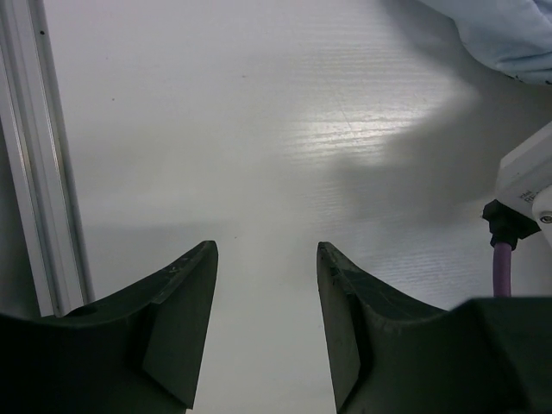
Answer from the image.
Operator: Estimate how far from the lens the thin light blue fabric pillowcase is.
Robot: It's about 23.5 centimetres away.
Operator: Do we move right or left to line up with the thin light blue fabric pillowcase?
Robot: Easy: right.
